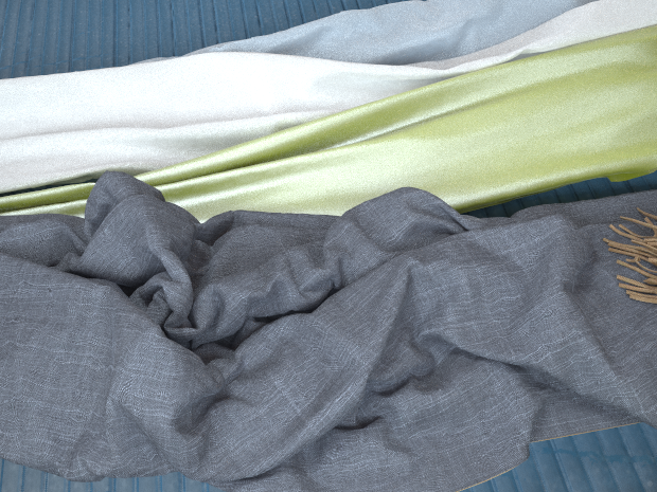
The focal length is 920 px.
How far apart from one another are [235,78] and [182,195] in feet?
0.82

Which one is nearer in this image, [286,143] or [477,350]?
[477,350]

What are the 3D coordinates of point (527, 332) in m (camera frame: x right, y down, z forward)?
(0.22, 0.09, 1.05)

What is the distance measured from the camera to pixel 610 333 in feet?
3.50

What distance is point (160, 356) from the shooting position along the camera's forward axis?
3.11ft

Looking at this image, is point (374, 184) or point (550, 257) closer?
point (550, 257)

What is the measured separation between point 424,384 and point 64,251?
1.59ft

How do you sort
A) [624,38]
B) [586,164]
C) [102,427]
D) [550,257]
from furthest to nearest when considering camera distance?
1. [624,38]
2. [586,164]
3. [550,257]
4. [102,427]

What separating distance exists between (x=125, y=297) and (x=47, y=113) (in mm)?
562

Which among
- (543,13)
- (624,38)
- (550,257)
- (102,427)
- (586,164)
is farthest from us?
(543,13)

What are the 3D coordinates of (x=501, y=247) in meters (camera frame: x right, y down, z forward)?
(0.21, 0.00, 1.13)

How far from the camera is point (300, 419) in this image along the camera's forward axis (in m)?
1.01

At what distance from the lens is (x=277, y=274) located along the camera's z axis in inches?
42.5

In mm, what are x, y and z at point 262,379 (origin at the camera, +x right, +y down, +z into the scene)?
(-71, 142, 1030)

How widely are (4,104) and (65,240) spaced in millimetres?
393

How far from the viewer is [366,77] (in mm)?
1422

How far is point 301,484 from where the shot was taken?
39.1 inches

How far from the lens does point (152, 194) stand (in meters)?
1.14

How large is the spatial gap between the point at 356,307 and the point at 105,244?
0.31 metres

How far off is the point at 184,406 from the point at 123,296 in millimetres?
158

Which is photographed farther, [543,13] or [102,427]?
[543,13]

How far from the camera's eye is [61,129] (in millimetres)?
1456

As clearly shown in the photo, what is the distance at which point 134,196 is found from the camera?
1.11m
